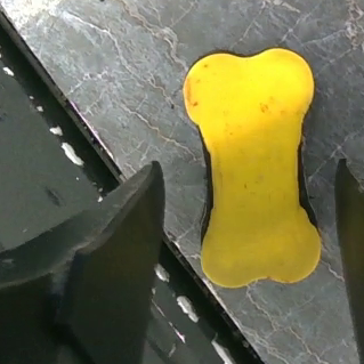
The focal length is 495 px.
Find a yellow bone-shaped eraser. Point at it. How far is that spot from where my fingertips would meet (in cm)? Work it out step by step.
Where the fingertips would meet: at (250, 174), depth ≈ 15.0 cm
Yellow bone-shaped eraser: at (251, 169), depth ≈ 14.4 cm
Ahead = object depth − fingertip depth = 14.4 − 15.0 = -0.6 cm
Right of the fingertips ≈ 0.0 cm
Down from the fingertips ≈ -0.2 cm
Total distance = √(ahead² + right² + down²) = √((-0.6)² + 0.0² + (-0.2)²) = 0.6 cm
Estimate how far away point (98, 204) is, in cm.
10.8
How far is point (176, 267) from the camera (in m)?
0.172
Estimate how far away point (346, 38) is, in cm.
15.8
